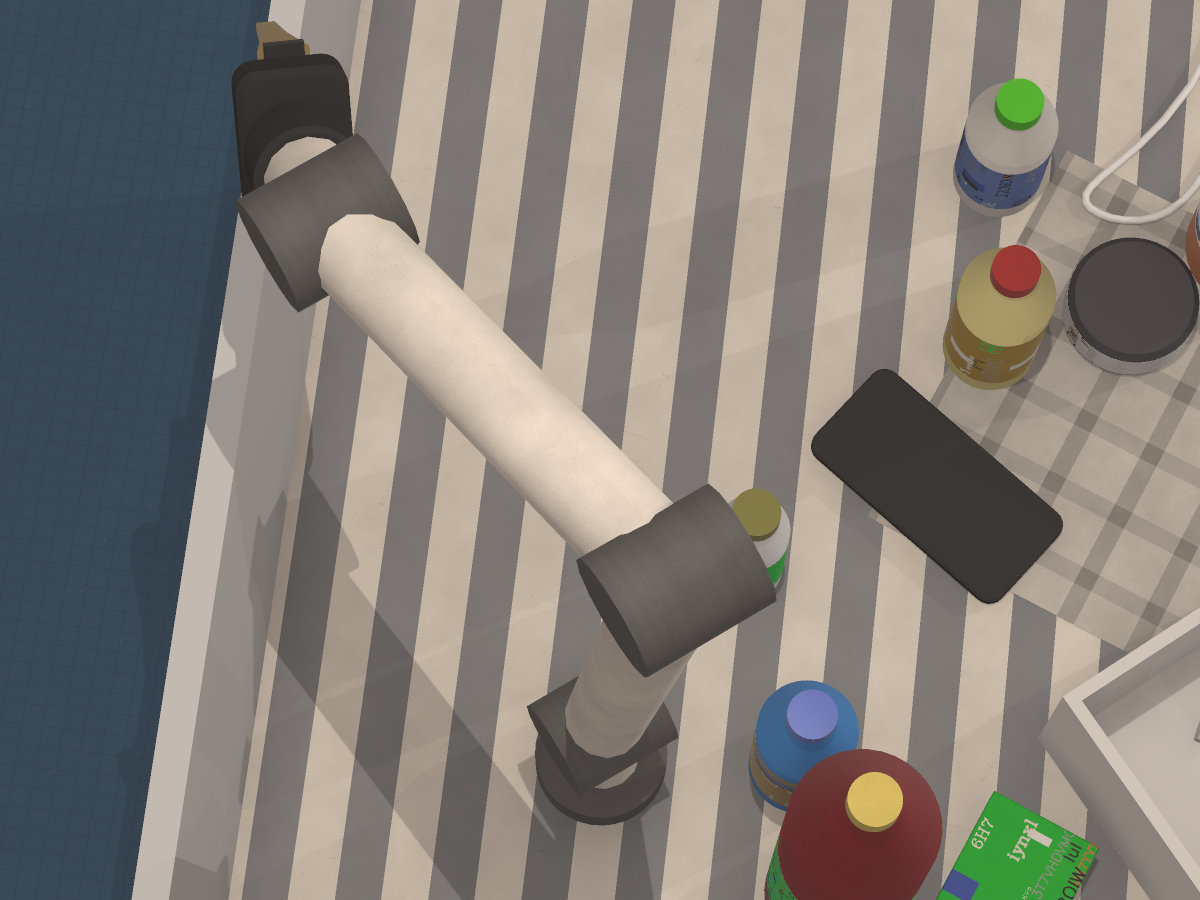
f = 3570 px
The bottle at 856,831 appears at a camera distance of 195 cm.
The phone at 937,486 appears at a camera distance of 229 cm.
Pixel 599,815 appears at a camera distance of 221 cm.
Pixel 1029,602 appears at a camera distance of 228 cm.
